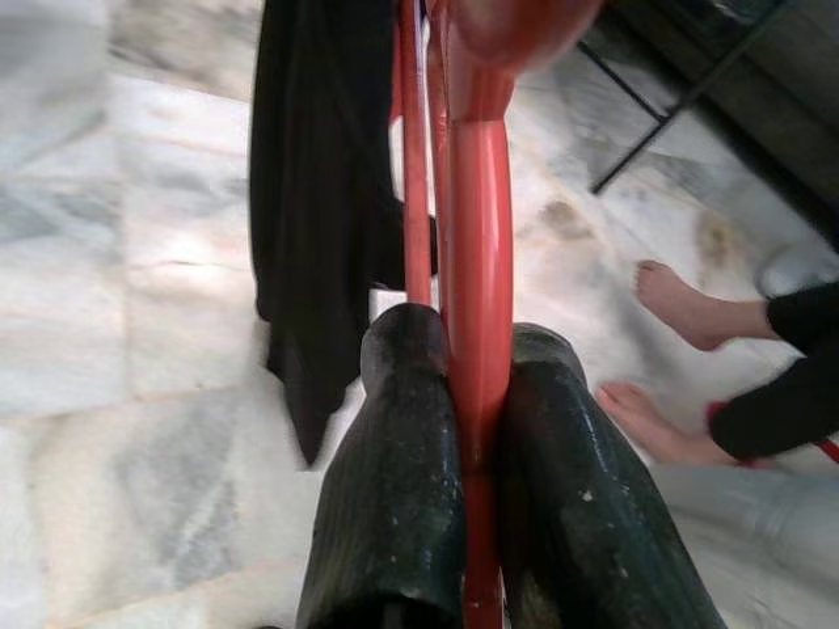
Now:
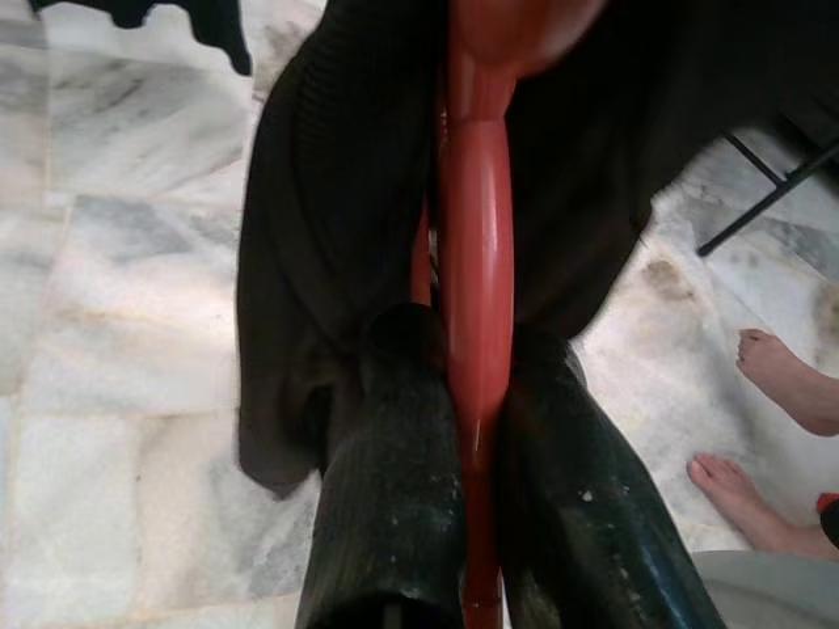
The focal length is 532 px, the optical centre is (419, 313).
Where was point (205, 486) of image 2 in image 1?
[111, 483]
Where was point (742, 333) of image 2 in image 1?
[638, 265]
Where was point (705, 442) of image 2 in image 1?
[609, 370]
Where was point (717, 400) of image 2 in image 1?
[618, 329]
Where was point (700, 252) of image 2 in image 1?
[594, 190]
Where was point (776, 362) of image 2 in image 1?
[666, 289]
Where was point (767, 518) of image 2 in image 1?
[665, 431]
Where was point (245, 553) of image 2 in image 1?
[166, 544]
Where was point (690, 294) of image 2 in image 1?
[587, 232]
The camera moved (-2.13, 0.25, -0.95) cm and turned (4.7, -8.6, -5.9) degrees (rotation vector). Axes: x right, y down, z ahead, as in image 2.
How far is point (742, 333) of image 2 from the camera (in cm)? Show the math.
Match in image 1: (638, 265)
Lens distortion: small
Without the rotation = (638, 265) rotated by (-4.7, 8.6, 5.9) degrees = (739, 336)
Shift in x = 739 − 742 = -3 px, too small to triangulate
Estimated depth ≈ 96.1 cm
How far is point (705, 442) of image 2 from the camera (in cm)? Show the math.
Match in image 1: (609, 370)
Lens distortion: small
Without the rotation = (609, 370) rotated by (-4.7, 8.6, 5.9) degrees = (698, 445)
Shift in x = 698 − 705 = -7 px, too small to triangulate
Estimated depth ≈ 96.5 cm
